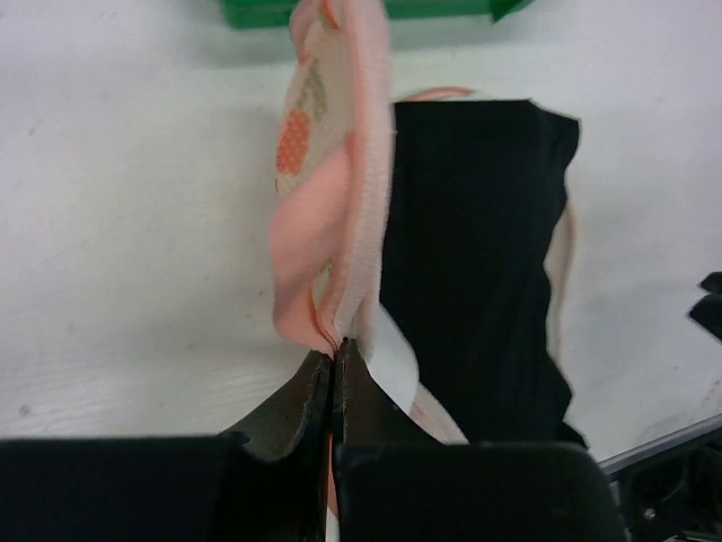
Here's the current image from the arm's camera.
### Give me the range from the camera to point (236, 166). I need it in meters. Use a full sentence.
In this image, the depth of point (236, 166) is roughly 0.263 metres.

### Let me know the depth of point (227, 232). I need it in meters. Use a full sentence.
The distance between the camera and point (227, 232) comes out to 0.262 metres.

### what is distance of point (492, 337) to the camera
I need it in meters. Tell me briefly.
Point (492, 337) sits 0.313 metres from the camera.

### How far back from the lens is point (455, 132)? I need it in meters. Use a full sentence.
The distance between the camera and point (455, 132) comes out to 0.304 metres.

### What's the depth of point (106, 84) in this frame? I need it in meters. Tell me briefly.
Point (106, 84) lies at roughly 0.238 metres from the camera.

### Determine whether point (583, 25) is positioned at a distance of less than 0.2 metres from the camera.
no

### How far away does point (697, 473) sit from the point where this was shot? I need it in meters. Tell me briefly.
The range from the camera to point (697, 473) is 0.384 metres.

